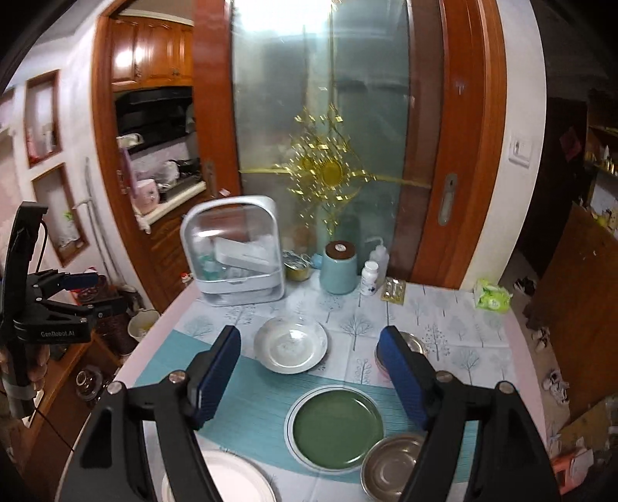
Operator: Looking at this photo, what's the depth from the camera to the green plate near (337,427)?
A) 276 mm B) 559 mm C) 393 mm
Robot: C
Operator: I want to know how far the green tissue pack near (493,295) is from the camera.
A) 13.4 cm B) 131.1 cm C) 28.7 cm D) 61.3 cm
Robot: D
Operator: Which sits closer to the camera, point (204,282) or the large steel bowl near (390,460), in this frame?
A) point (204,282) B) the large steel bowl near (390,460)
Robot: B
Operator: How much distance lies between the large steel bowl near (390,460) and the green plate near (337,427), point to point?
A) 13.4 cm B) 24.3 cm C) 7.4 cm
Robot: A
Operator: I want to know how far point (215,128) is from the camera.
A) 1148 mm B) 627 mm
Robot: B
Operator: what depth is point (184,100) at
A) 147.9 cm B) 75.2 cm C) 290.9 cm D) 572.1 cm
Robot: A
